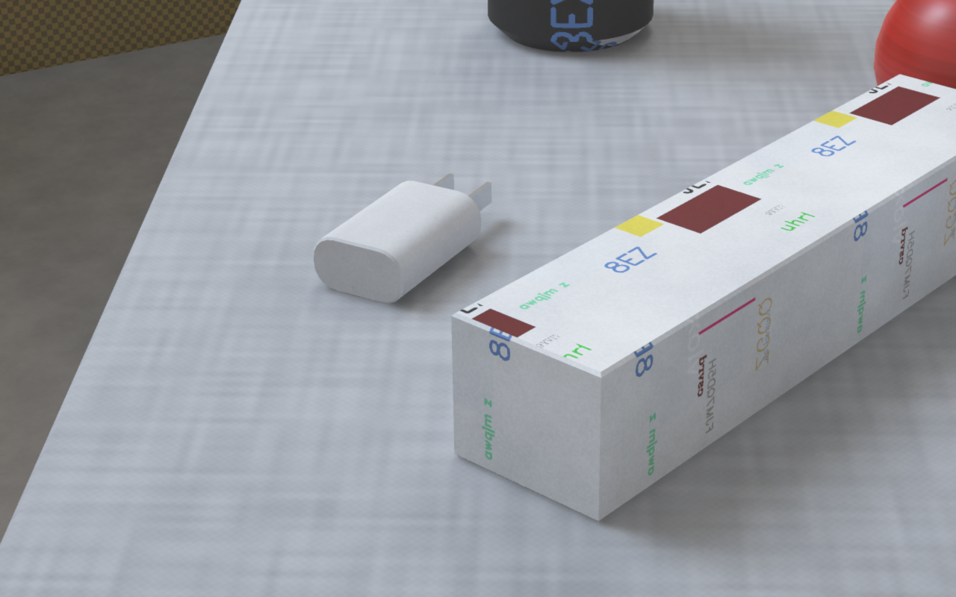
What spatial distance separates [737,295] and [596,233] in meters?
0.119

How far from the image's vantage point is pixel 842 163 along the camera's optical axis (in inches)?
20.41

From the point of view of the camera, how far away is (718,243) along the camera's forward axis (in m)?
0.478

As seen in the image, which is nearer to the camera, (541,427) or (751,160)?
(541,427)

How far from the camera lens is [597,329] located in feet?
1.445

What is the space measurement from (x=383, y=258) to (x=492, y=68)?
7.00 inches

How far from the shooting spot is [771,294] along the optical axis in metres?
0.468

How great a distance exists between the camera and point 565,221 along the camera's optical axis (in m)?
0.579

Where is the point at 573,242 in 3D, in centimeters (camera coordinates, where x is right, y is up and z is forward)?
(2.7, 1.6, 56.6)

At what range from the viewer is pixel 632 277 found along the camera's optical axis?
0.463 metres

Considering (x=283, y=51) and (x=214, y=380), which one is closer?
(x=214, y=380)

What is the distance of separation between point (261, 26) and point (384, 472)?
0.308 metres

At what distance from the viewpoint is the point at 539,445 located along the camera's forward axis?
1.458 feet

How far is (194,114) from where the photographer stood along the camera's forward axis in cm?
65.5

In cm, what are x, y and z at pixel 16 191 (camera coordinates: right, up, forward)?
(-61.8, 14.4, 266.0)

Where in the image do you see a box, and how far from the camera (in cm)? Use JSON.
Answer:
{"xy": [709, 302], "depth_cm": 45.1}

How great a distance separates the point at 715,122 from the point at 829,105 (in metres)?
0.041

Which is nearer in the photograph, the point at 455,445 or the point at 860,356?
the point at 455,445
